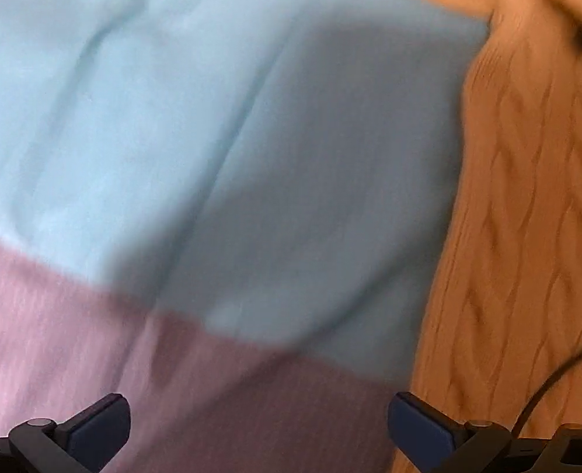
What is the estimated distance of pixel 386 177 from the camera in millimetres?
204

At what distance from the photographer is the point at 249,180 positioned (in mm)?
195

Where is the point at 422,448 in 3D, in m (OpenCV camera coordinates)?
(0.038, 0.058, 0.108)

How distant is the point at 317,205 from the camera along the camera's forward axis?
0.197 metres

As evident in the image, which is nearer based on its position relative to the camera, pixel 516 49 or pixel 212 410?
pixel 212 410

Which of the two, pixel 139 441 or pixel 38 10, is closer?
pixel 139 441

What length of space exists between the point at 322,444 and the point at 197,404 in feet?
0.191

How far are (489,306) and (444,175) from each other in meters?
0.067

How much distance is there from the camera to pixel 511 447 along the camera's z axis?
0.083m

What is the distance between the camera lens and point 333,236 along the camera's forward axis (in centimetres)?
19.6

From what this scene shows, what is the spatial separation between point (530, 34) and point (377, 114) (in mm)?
132

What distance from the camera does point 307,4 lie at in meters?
0.223

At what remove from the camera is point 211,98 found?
20.1cm

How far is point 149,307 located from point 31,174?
0.093 meters

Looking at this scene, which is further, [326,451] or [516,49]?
[516,49]

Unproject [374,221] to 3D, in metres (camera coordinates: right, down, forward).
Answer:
(0.039, -0.008, 0.199)

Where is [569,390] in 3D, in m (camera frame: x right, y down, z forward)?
(0.152, 0.077, 0.189)

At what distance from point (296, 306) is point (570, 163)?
0.604 feet

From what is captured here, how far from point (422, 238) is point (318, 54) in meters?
0.108

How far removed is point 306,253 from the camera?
7.62 inches

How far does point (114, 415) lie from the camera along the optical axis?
4.31 inches
